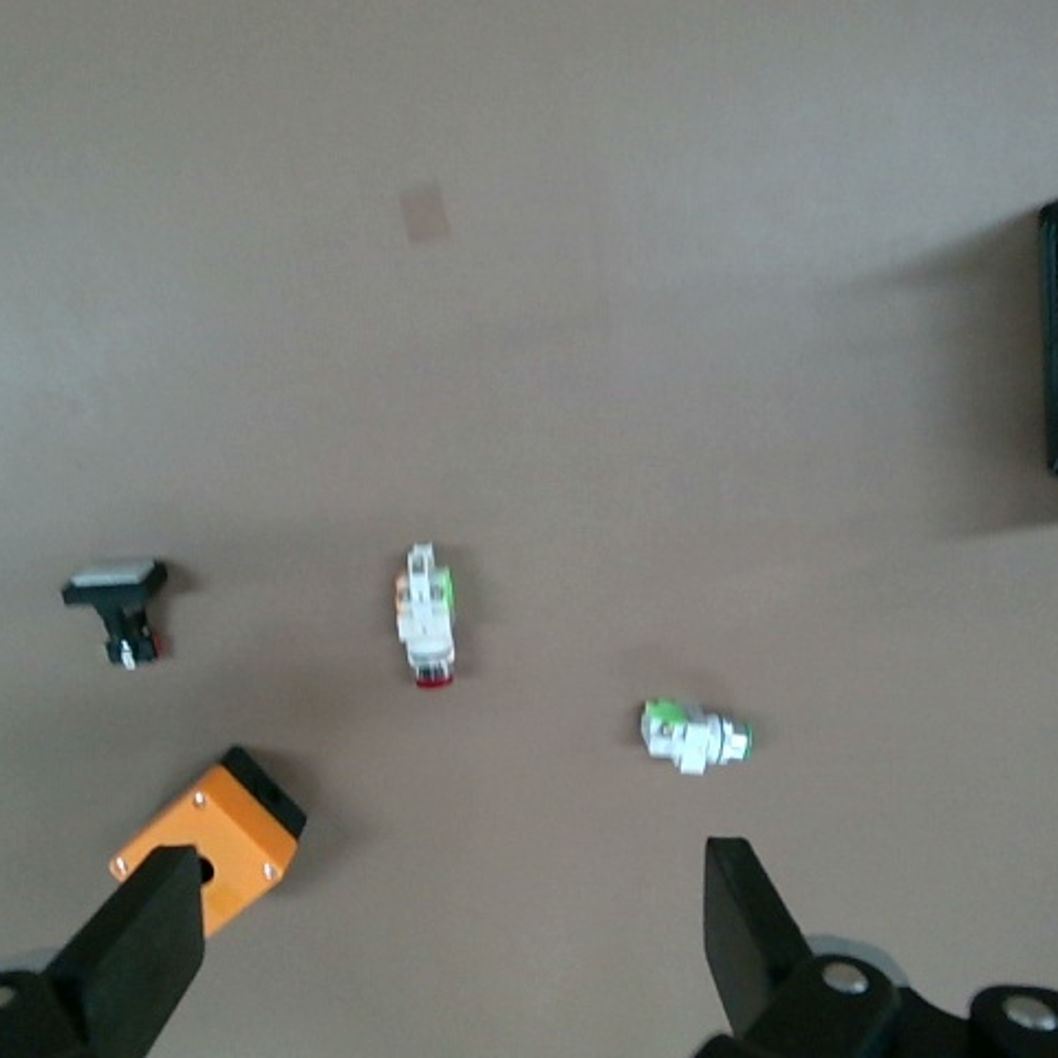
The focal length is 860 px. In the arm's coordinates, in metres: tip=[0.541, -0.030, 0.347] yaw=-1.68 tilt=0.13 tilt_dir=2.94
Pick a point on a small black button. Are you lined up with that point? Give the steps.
Small black button: pixel (122, 602)
Where the gripper would land: (501, 513)
Gap right in the image ~ -0.221 m
Gap up in the image ~ -0.044 m
Image right, in the arm's axes = (cos(yaw), sin(yaw)) = (cos(-1.68), sin(-1.68)) = (-0.109, -0.994)
Image up, in the arm's axes = (-sin(yaw), cos(yaw)) = (0.994, -0.109)
Move = gap right * image right + gap up * image up = -0.221 * (-0.109, -0.994) + (-0.044) * (0.994, -0.109) = (-0.020, 0.224) m
New position = tip + move = (0.541, -0.030) + (-0.020, 0.224) = (0.521, 0.194) m
Distance to move = sqrt((-0.020)**2 + 0.224**2) = 0.225 m
Lined up (within 0.02 m)? 0.225 >= 0.02, so no
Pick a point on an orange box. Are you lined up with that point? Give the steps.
Orange box: pixel (223, 834)
Where the gripper would land: (501, 513)
Gap right in the image ~ -0.159 m
Gap up in the image ~ -0.171 m
Image right, in the arm's axes = (cos(yaw), sin(yaw)) = (cos(-1.68), sin(-1.68)) = (-0.109, -0.994)
Image up, in the arm's axes = (-sin(yaw), cos(yaw)) = (0.994, -0.109)
Move = gap right * image right + gap up * image up = -0.159 * (-0.109, -0.994) + (-0.171) * (0.994, -0.109) = (-0.153, 0.177) m
New position = tip + move = (0.541, -0.030) + (-0.153, 0.177) = (0.388, 0.147) m
Distance to move = sqrt((-0.153)**2 + 0.177**2) = 0.234 m
Lined up (within 0.02 m)? 0.234 >= 0.02, so no
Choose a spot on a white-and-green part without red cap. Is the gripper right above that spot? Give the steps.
White-and-green part without red cap: pixel (693, 735)
Where the gripper would land: (501, 513)
Gap right in the image ~ 0.114 m
Gap up in the image ~ -0.129 m
Image right, in the arm's axes = (cos(yaw), sin(yaw)) = (cos(-1.68), sin(-1.68)) = (-0.109, -0.994)
Image up, in the arm's axes = (-sin(yaw), cos(yaw)) = (0.994, -0.109)
Move = gap right * image right + gap up * image up = 0.114 * (-0.109, -0.994) + (-0.129) * (0.994, -0.109) = (-0.141, -0.099) m
New position = tip + move = (0.541, -0.030) + (-0.141, -0.099) = (0.400, -0.129) m
Distance to move = sqrt((-0.141)**2 + (-0.099)**2) = 0.172 m
Lined up (within 0.02 m)? 0.172 >= 0.02, so no
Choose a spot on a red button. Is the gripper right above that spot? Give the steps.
Red button: pixel (435, 684)
Where the gripper would land: (501, 513)
Gap right in the image ~ -0.040 m
Gap up in the image ~ -0.098 m
Image right, in the arm's axes = (cos(yaw), sin(yaw)) = (cos(-1.68), sin(-1.68)) = (-0.109, -0.994)
Image up, in the arm's axes = (-sin(yaw), cos(yaw)) = (0.994, -0.109)
Move = gap right * image right + gap up * image up = -0.040 * (-0.109, -0.994) + (-0.098) * (0.994, -0.109) = (-0.093, 0.050) m
New position = tip + move = (0.541, -0.030) + (-0.093, 0.050) = (0.448, 0.020) m
Distance to move = sqrt((-0.093)**2 + 0.050**2) = 0.106 m
Lined up (within 0.02 m)? 0.106 >= 0.02, so no
